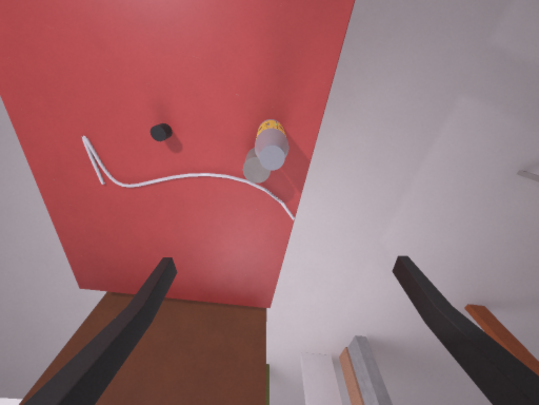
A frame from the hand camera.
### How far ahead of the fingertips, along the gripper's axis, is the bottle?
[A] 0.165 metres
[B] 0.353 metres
A

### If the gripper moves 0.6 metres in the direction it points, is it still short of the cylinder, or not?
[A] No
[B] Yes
A

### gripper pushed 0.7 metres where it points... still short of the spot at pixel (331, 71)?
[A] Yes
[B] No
B

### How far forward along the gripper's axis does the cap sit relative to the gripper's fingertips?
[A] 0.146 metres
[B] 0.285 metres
B

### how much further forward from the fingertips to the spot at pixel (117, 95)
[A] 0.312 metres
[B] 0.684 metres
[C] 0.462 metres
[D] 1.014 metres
A

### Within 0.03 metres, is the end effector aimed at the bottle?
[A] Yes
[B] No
A

